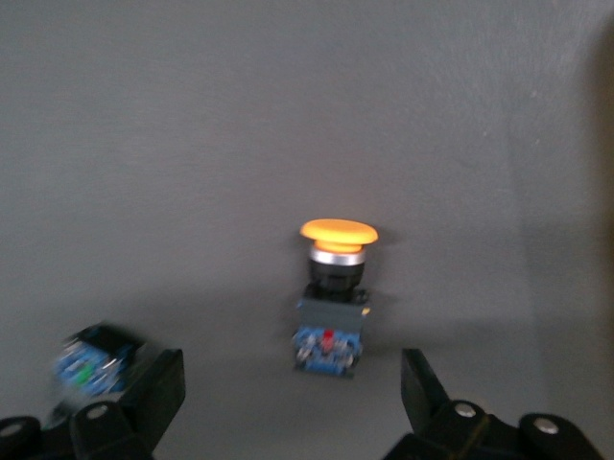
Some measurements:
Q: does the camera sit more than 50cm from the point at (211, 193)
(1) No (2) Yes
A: (1) No
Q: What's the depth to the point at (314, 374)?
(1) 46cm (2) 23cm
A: (2) 23cm
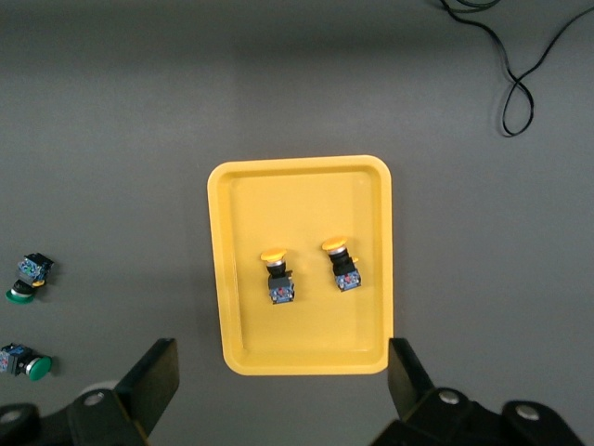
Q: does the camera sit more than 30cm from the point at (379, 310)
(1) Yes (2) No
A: (1) Yes
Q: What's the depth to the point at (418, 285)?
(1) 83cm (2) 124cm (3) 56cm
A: (3) 56cm
